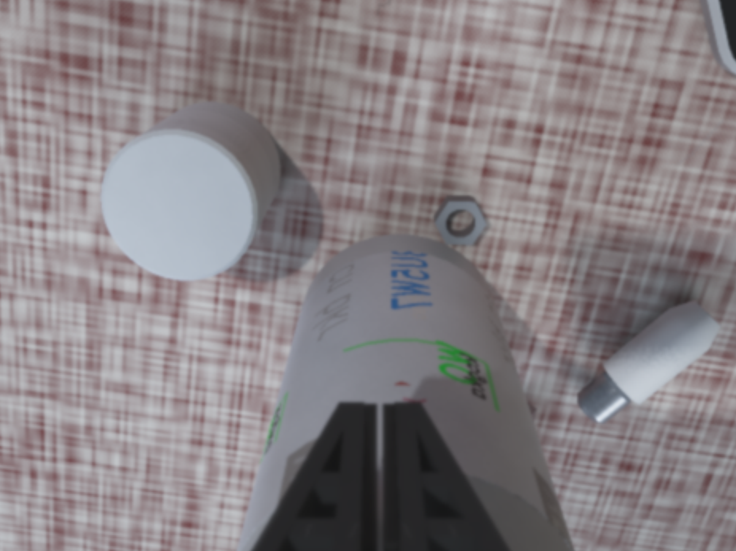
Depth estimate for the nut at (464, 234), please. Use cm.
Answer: Around 21.6 cm.
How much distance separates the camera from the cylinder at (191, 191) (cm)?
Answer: Around 17.5 cm.
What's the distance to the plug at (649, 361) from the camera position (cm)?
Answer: Around 21.9 cm.
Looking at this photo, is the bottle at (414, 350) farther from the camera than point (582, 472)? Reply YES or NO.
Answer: NO.
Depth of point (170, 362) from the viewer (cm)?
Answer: Around 24.0 cm.
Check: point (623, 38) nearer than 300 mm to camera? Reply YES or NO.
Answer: YES.
